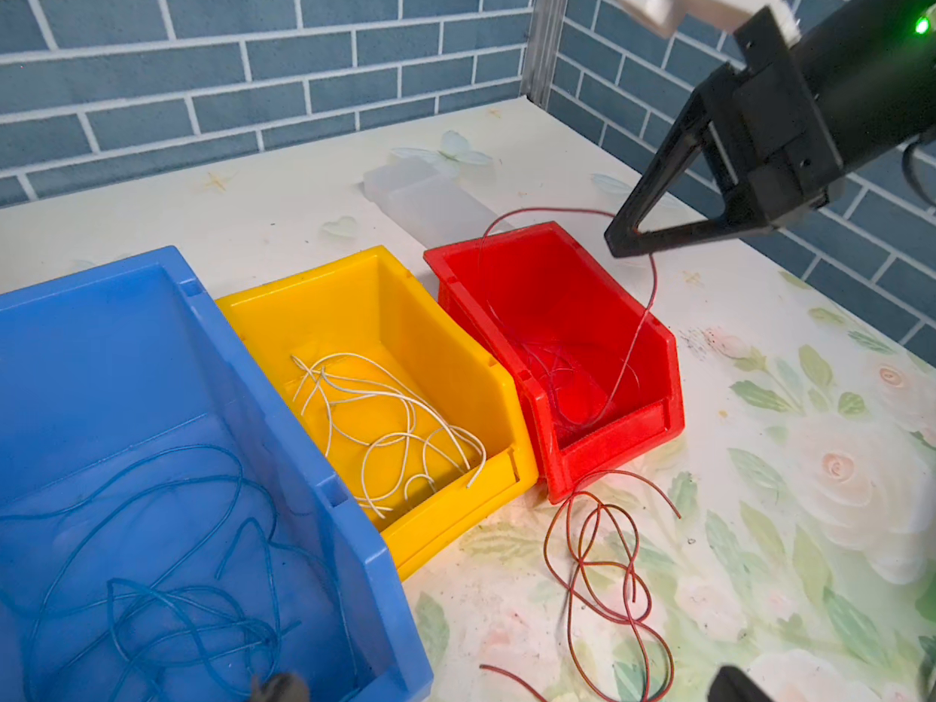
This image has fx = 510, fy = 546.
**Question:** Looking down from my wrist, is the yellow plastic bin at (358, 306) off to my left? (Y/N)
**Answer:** Y

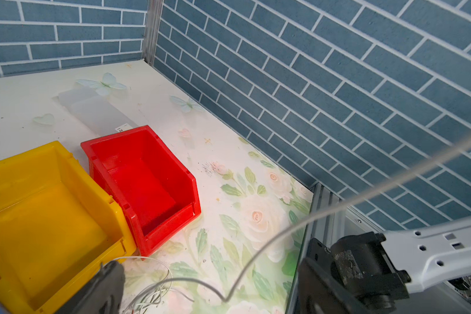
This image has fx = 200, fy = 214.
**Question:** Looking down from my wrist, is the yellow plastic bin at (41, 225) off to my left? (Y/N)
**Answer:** Y

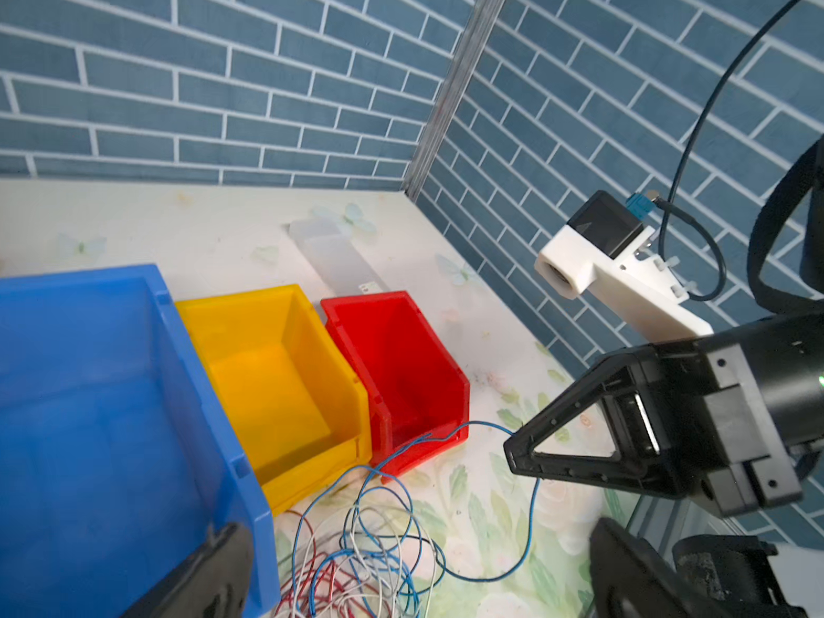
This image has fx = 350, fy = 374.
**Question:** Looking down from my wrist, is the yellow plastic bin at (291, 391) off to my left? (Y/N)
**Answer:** Y

